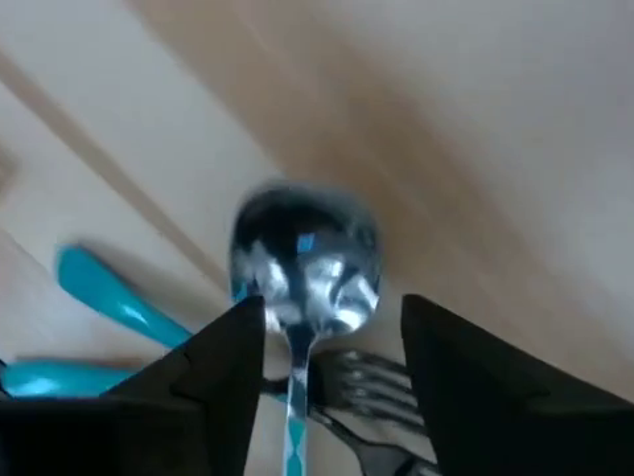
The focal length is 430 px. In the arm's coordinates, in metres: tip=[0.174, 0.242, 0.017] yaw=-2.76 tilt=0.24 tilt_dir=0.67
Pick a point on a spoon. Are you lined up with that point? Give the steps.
Spoon: at (307, 270)
Spot straight below the gripper: (340, 301)
Error right in the image ≈ -0.009 m
Error up in the image ≈ 0.009 m
Image right, in the arm's axes = (cos(yaw), sin(yaw)) = (cos(-2.76), sin(-2.76)) = (-0.928, -0.372)
Image up, in the arm's axes = (-sin(yaw), cos(yaw)) = (0.372, -0.928)
Move = error right × image right + error up × image up = -0.009 × (-0.928, -0.372) + 0.009 × (0.372, -0.928) = (0.012, -0.005) m
Goal = tip + move = (0.174, 0.242) + (0.012, -0.005) = (0.186, 0.237) m
Distance to move = √(0.012² + (-0.005)²) = 0.013 m
Lined up (within 0.02 m)? 0.013 < 0.02, so yes
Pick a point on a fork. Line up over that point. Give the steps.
Fork: at (358, 384)
Spot straight below the gripper: (340, 301)
Error right in the image ≈ 0.006 m
Error up in the image ≈ -0.039 m
Image right, in the arm's axes = (cos(yaw), sin(yaw)) = (cos(-2.76), sin(-2.76)) = (-0.928, -0.372)
Image up, in the arm's axes = (-sin(yaw), cos(yaw)) = (0.372, -0.928)
Move = error right × image right + error up × image up = 0.006 × (-0.928, -0.372) + (-0.039) × (0.372, -0.928) = (-0.020, 0.034) m
Goal = tip + move = (0.174, 0.242) + (-0.020, 0.034) = (0.154, 0.276) m
Distance to move = √((-0.020)² + 0.034²) = 0.039 m
Lined up to begin with (within 0.02 m)? 0.039 ≥ 0.02, so no
